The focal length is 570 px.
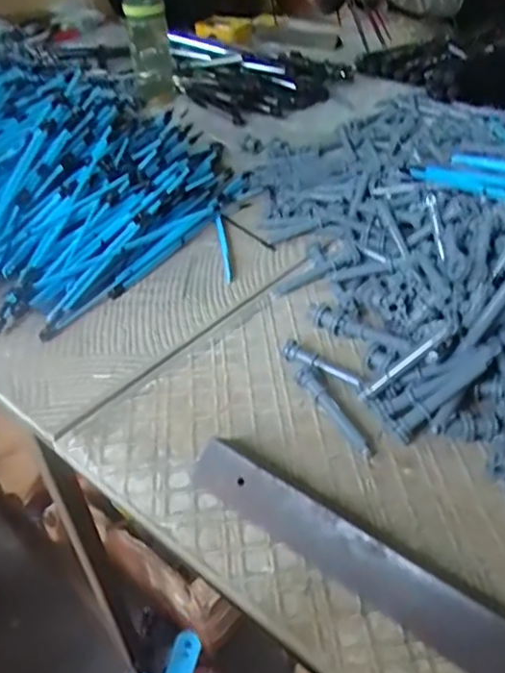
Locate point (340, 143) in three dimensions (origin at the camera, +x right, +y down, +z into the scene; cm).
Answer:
(13.2, -29.0, 85.4)

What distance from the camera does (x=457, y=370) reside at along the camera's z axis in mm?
443

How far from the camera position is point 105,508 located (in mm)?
1006

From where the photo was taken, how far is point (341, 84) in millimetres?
1069

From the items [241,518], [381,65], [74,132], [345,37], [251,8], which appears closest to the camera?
[241,518]

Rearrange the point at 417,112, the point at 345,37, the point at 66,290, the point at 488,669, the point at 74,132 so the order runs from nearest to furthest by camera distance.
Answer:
the point at 488,669 → the point at 66,290 → the point at 74,132 → the point at 417,112 → the point at 345,37

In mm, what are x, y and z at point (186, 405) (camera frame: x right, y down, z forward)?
(-56, 58, 478)

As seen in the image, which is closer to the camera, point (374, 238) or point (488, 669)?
point (488, 669)

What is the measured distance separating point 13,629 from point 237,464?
93.2cm

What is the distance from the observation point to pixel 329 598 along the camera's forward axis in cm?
34.9

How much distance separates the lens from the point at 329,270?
0.595 metres

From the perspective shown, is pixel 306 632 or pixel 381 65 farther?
pixel 381 65

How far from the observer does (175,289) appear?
604 mm

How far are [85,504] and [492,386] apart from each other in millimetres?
805

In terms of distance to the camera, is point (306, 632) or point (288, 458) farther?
point (288, 458)

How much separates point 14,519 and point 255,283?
0.896 m

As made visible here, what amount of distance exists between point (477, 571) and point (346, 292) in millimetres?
289

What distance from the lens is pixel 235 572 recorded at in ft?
1.199

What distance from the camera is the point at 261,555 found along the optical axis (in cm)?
37.4

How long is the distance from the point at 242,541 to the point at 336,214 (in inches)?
16.60

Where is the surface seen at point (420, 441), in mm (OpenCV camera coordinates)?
(133, 83, 445)

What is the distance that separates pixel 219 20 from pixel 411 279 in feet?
3.376

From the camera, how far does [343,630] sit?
0.335 m
